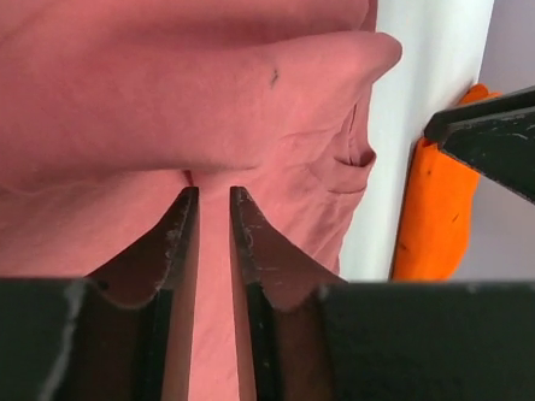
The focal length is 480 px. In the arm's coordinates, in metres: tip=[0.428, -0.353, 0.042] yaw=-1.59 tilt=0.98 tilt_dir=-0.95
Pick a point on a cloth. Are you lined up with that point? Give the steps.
Cloth: pixel (128, 31)
Where the gripper would land, going straight down: (162, 176)
Error right in the picture ≈ -0.013 m
Error up in the picture ≈ 0.050 m
Picture right, in the arm's axes = (cos(yaw), sin(yaw)) = (cos(-1.59), sin(-1.59)) = (-0.019, -1.000)
Picture up, in the arm's axes = (-sin(yaw), cos(yaw)) = (1.000, -0.019)
Move = error right × picture right + error up × picture up = -0.013 × (-0.019, -1.000) + 0.050 × (1.000, -0.019) = (0.050, 0.012) m
New position = tip + move = (0.428, -0.353) + (0.050, 0.012) = (0.478, -0.341) m
Length of the move = √(0.050² + 0.012²) = 0.051 m
Lined up (within 0.02 m)? 0.051 ≥ 0.02, so no
